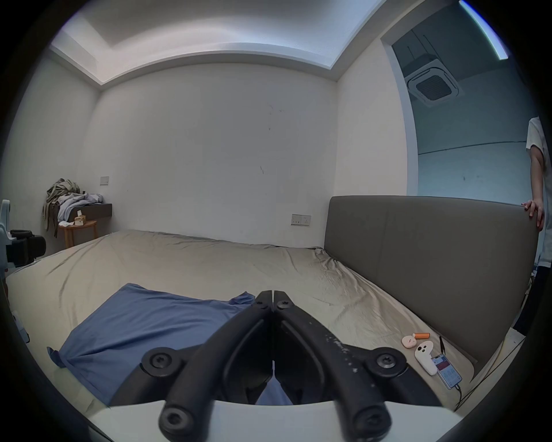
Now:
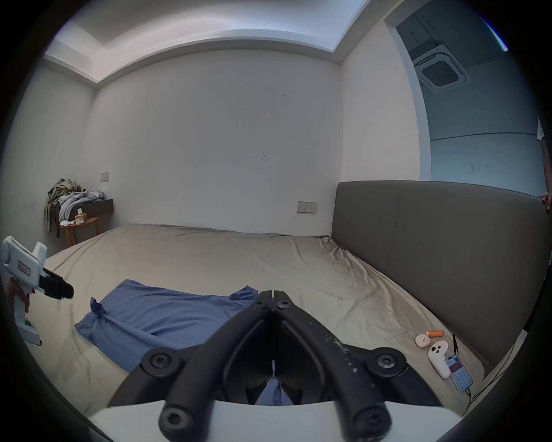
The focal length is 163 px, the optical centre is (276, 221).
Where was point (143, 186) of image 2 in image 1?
[142, 193]
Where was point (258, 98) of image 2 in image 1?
[257, 114]
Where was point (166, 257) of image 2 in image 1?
[166, 264]
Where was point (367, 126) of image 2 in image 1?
[359, 143]
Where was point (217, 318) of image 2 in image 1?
[217, 320]
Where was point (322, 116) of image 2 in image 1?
[317, 132]
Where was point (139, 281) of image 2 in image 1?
[141, 285]
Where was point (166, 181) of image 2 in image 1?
[165, 189]
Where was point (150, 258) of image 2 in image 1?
[150, 264]
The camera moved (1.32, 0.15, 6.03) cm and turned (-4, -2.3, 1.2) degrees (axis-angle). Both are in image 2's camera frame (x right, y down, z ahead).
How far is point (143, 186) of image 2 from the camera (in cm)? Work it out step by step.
In image 1: (142, 193)
Lens distortion: too large to triangulate
Depth ≈ 118.4 cm
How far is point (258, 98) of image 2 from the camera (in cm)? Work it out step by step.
In image 1: (257, 114)
Lens distortion: too large to triangulate
Depth ≈ 116.1 cm
